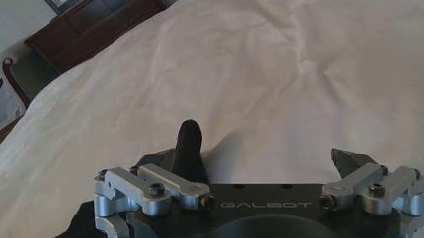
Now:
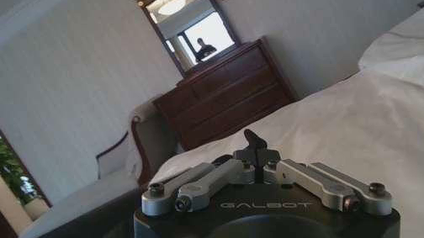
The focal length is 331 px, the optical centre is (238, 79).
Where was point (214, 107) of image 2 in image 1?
[97, 39]
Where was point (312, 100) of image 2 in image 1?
[180, 1]
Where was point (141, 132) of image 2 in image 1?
[17, 75]
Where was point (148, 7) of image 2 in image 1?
out of view
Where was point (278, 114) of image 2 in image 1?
[150, 19]
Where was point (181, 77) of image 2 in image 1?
[54, 14]
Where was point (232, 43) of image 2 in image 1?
out of view
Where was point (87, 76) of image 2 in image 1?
out of view
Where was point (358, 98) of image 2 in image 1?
out of view
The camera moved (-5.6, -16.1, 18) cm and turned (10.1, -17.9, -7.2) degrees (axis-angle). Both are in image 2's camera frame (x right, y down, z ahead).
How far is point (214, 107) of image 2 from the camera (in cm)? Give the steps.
Same point in image 1: (97, 39)
Lens distortion: small
Without the rotation = (97, 39) rotated by (-10.1, 17.9, 7.2) degrees = (211, 89)
Disparity in y = 89 - 107 = -18 px
Pixels from centre = 89 - 79 = 10 px
Depth = (focal length * move down - pixels from centre * move ahead) / disparity = (331 * (-16.1) - 10 * 18) / (-18) = (-5329.1 - 180) / (-18) = -5509.1 / (-18) = 306.1 cm
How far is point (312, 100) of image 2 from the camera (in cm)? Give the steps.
Same point in image 1: (180, 1)
Lens distortion: small
Without the rotation = (180, 1) rotated by (-10.1, 17.9, 7.2) degrees = (291, 61)
Disparity in y = 61 - 100 = -39 px
Pixels from centre = 61 - 79 = -18 px
Depth = (focal length * move down - pixels from centre * move ahead) / disparity = (331 * (-16.1) - (-18) * 18) / (-39) = (-5329.1 - (-324)) / (-39) = -5005.1 / (-39) = 128.3 cm
